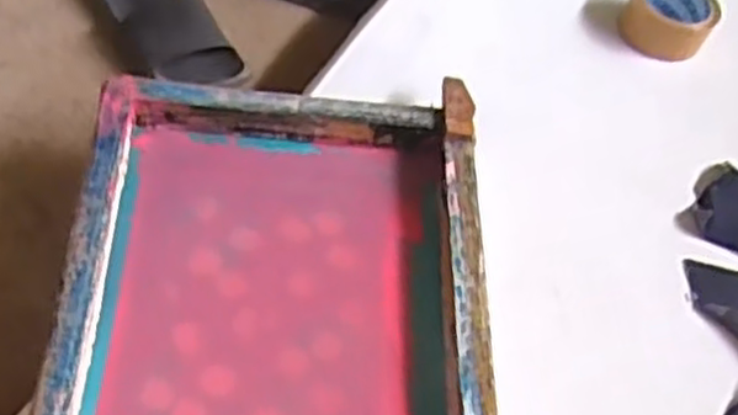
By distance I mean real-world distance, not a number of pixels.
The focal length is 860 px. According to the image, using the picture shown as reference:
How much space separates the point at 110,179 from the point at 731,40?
71.5 cm

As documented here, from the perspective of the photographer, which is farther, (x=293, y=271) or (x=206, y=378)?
(x=293, y=271)

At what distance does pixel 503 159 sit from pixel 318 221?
205mm

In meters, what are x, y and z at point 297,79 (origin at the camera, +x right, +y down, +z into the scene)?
(-0.082, -0.144, 0.981)

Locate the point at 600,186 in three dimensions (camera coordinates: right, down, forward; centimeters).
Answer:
(22.5, -1.9, 89.0)

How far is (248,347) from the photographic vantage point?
71.0cm

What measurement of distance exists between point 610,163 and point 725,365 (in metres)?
0.23

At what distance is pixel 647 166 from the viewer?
3.012 ft

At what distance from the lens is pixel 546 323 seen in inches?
30.46

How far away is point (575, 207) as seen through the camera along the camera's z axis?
86.9 centimetres

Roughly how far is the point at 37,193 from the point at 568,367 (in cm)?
53.3

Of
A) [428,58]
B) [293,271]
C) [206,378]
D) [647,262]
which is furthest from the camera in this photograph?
[428,58]

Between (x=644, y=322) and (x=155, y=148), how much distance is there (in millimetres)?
475

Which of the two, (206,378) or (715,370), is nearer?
(206,378)

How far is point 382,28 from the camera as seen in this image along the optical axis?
3.139 ft

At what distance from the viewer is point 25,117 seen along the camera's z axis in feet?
2.88

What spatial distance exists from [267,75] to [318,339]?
0.37 metres

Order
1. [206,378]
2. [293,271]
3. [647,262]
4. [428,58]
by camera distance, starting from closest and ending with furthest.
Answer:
1. [206,378]
2. [293,271]
3. [647,262]
4. [428,58]

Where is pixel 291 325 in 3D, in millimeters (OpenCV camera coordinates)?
(-67, 101, 728)

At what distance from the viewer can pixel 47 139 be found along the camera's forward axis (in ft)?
2.85

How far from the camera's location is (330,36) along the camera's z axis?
3.384 feet

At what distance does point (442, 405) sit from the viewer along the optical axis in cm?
71.6

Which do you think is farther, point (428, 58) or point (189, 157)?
point (428, 58)
